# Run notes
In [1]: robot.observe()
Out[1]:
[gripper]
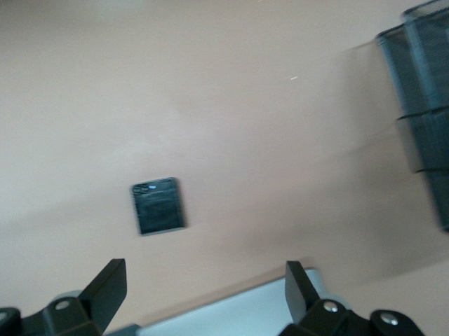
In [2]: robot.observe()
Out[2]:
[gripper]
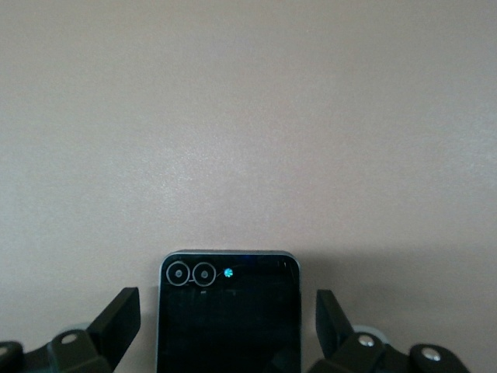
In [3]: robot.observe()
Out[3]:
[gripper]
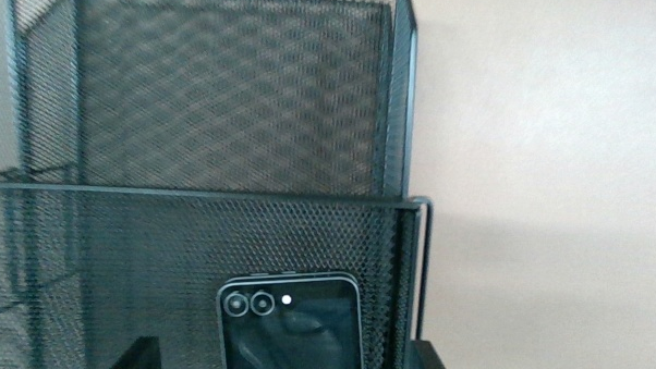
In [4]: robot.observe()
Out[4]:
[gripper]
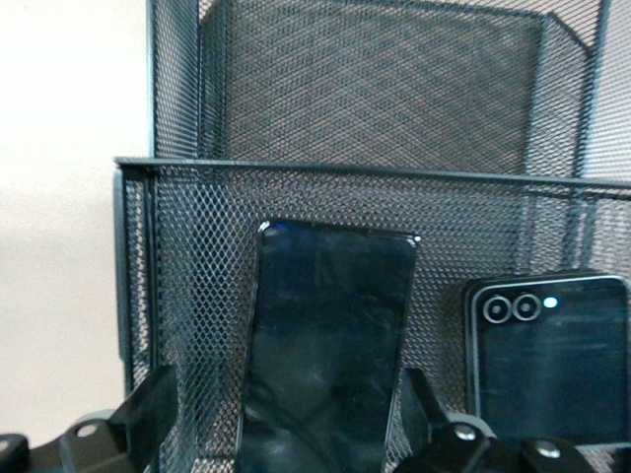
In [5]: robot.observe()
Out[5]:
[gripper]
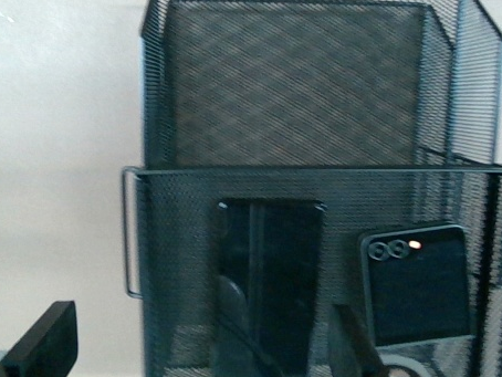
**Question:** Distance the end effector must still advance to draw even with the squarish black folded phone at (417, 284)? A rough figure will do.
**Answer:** Roughly 5 inches.

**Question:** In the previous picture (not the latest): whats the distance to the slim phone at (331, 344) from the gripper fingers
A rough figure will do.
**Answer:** Roughly 1 inch.

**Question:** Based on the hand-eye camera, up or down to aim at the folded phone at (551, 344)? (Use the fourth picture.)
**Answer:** Up.

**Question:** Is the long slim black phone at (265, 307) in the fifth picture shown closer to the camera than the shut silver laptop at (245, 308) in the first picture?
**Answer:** Yes.

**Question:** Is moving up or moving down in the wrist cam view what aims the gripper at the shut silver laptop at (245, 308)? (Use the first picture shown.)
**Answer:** Down.

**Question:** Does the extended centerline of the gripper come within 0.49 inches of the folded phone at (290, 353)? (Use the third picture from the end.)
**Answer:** No.

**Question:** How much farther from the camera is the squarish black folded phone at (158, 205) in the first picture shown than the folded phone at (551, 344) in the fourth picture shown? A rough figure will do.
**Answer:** 10 inches.

